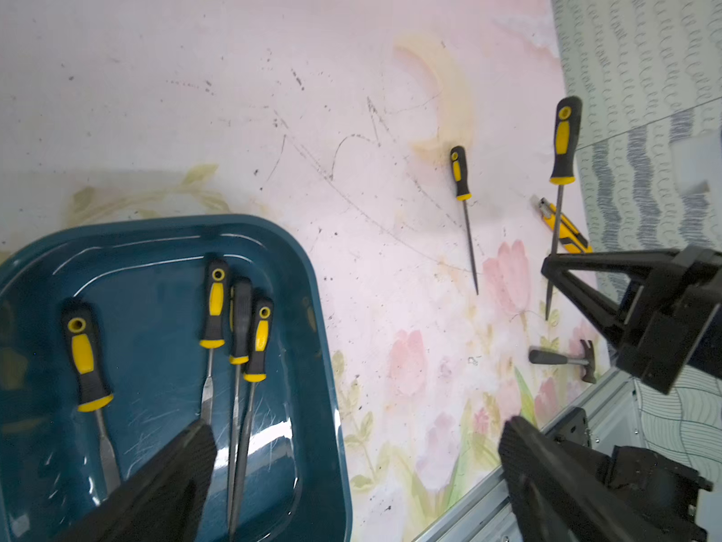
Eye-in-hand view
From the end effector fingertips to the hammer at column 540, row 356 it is 44.3cm.
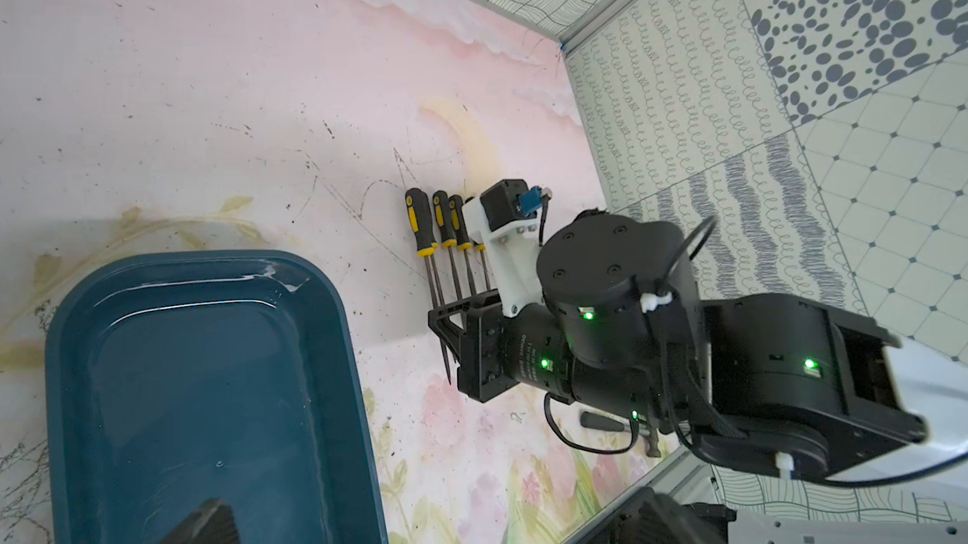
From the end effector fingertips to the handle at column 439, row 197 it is 41.2cm.
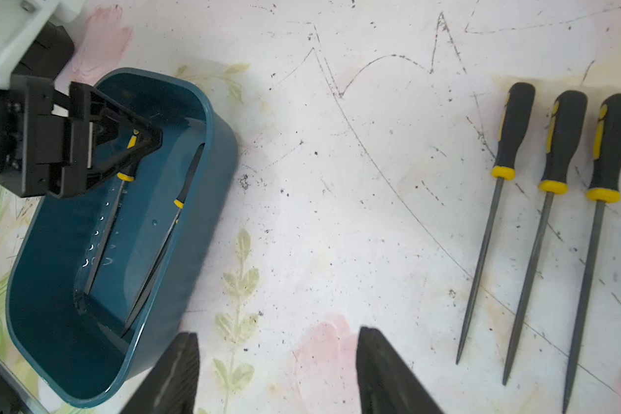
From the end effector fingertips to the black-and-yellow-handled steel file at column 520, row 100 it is 22.3cm.
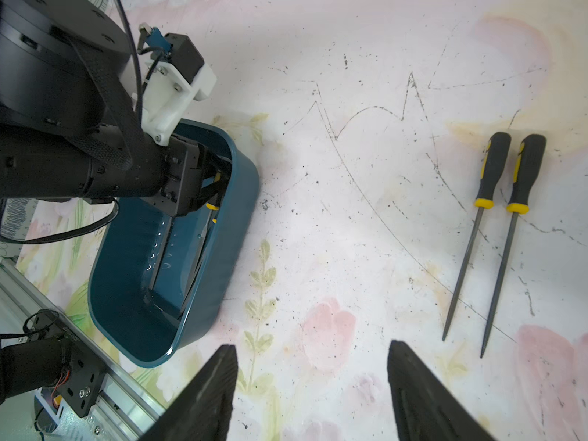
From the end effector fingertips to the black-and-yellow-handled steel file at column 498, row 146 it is 22.2cm.
